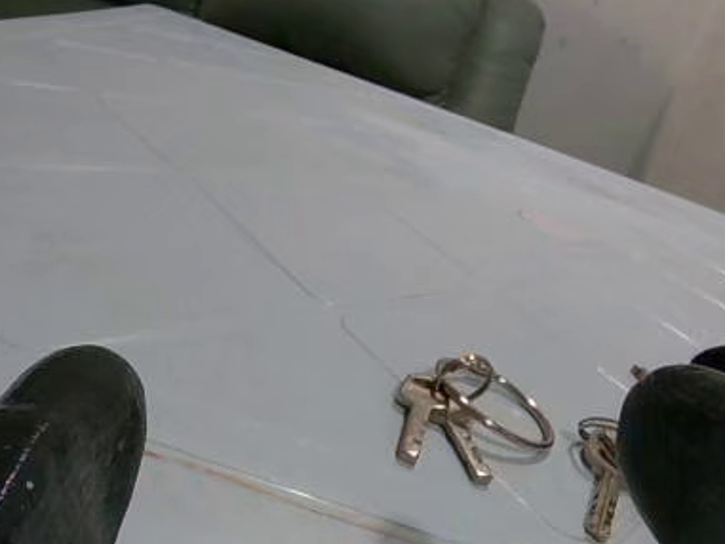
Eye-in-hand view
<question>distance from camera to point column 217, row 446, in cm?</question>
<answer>Roughly 17.7 centimeters from the viewpoint.</answer>
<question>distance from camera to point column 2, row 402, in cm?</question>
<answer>Roughly 8.0 centimeters from the viewpoint.</answer>
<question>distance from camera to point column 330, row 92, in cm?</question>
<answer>Roughly 68.9 centimeters from the viewpoint.</answer>
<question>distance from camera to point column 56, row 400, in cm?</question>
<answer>Roughly 8.1 centimeters from the viewpoint.</answer>
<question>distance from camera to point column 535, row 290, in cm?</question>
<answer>Roughly 37.5 centimeters from the viewpoint.</answer>
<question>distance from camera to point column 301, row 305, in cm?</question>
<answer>Roughly 26.3 centimeters from the viewpoint.</answer>
